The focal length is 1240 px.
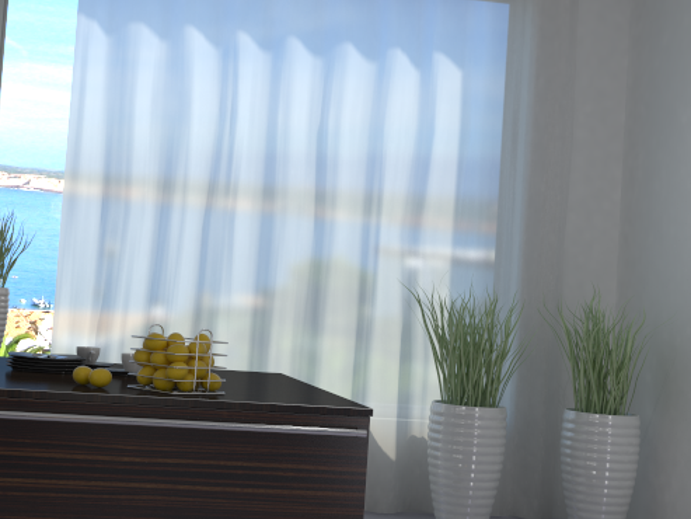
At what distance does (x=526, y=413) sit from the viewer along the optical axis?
23.1 feet

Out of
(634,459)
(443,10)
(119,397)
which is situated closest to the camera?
(119,397)

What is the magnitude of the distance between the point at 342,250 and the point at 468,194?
789 millimetres

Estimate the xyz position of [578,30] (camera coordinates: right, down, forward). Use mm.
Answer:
(1337, -1322, 7216)

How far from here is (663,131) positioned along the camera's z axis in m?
6.81

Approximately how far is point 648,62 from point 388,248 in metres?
1.80

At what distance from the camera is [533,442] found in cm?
700

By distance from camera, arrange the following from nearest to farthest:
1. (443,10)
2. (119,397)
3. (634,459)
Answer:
(119,397), (634,459), (443,10)

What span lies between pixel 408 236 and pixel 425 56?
1.00 meters

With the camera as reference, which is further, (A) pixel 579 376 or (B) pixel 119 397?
(A) pixel 579 376

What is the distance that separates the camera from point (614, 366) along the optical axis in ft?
21.2

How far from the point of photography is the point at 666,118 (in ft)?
22.3

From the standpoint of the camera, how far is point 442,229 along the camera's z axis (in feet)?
22.7

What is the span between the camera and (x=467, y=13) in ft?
22.8

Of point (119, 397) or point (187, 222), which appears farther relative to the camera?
point (187, 222)

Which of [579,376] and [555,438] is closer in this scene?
[579,376]

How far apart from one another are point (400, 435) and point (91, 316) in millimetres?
1783

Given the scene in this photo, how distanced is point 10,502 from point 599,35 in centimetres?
514

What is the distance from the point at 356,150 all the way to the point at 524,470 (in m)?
2.00

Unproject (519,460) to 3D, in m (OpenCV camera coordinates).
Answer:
(0.96, 1.11, 7.03)

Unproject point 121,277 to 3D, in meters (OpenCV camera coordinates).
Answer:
(-1.19, 0.09, 6.52)

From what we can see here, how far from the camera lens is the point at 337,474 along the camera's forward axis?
3.25 metres

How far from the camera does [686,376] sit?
21.1ft
